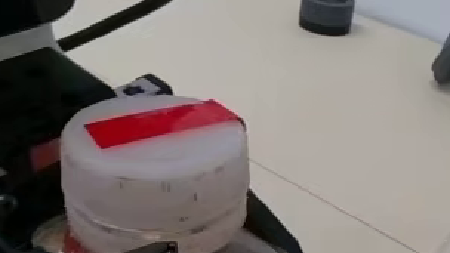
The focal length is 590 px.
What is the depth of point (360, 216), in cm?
40.7
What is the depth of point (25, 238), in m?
0.142
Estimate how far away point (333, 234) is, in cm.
38.6
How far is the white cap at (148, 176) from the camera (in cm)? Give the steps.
Actual size ≈ 3.8 cm
Edges: (62, 176), (247, 176)
Size in the image = 247 − 62 = 185 px
Depth = focal length × actual size / size in the image = 590 × 3.8 / 185 = 12.1 cm
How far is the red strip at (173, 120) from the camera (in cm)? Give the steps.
Actual size ≈ 3.2 cm
Edges: (91, 135), (231, 111)
Size in the image = √((231 − 91)² + (135 − 111)²) = 142 px
Depth = focal length × actual size / size in the image = 590 × 3.2 / 142 = 13.3 cm
